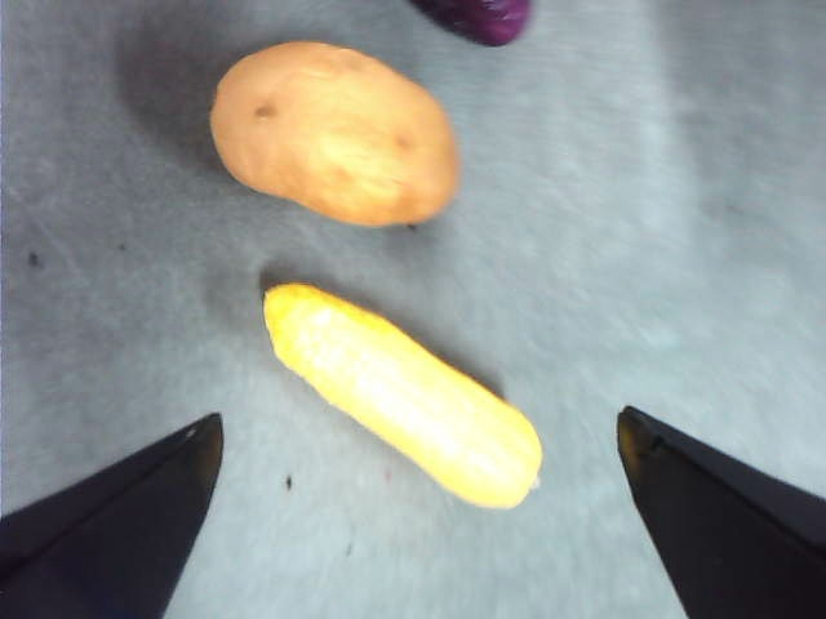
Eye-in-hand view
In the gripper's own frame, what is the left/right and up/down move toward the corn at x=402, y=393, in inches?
left: 0.3, down: 1.4
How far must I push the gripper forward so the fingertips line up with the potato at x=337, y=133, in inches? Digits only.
3.8
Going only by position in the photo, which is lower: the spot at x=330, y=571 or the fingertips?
the spot at x=330, y=571
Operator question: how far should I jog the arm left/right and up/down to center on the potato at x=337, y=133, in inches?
left: 1.2, up: 2.3
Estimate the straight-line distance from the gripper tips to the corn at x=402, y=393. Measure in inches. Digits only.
3.5
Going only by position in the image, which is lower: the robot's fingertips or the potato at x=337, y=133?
the robot's fingertips
